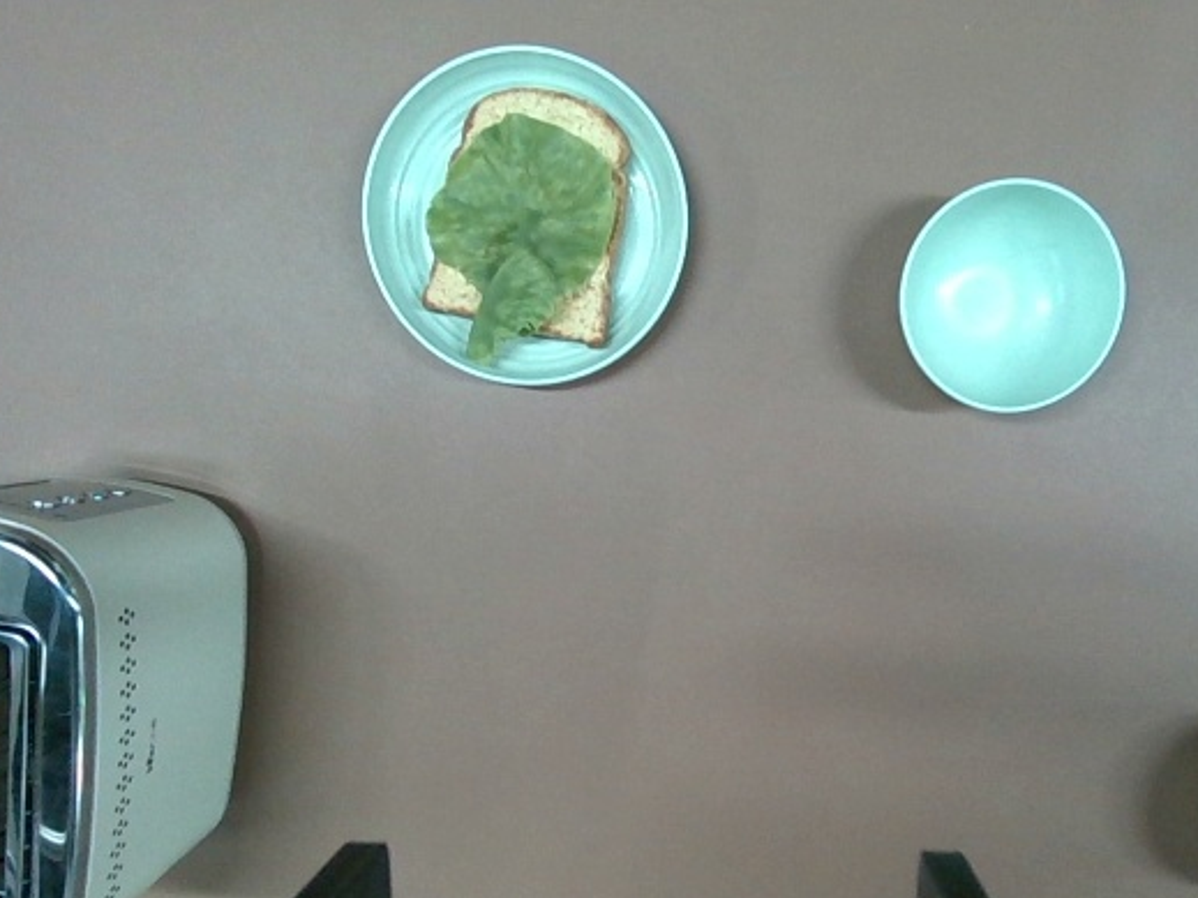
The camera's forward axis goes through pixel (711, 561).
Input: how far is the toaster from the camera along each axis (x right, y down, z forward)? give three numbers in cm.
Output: [-30.4, 1.2, 44.7]
